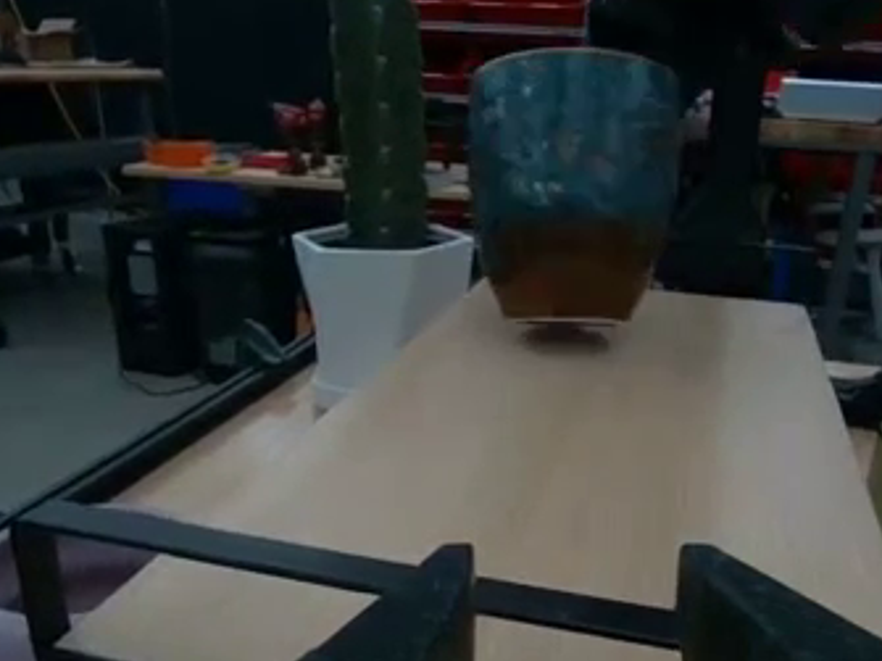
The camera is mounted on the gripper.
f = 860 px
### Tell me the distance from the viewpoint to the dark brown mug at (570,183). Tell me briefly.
Close to 0.349 meters.

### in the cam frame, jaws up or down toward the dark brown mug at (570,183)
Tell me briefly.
Should be up.

